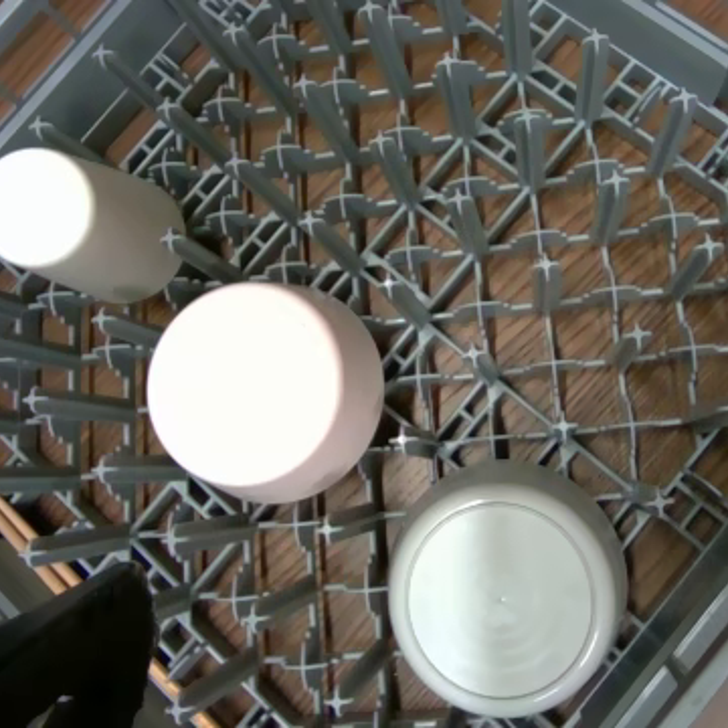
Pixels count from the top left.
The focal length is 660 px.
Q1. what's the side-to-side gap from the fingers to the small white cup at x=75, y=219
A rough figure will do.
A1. Left: 18 cm

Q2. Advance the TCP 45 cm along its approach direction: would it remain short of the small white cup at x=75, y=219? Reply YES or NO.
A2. NO

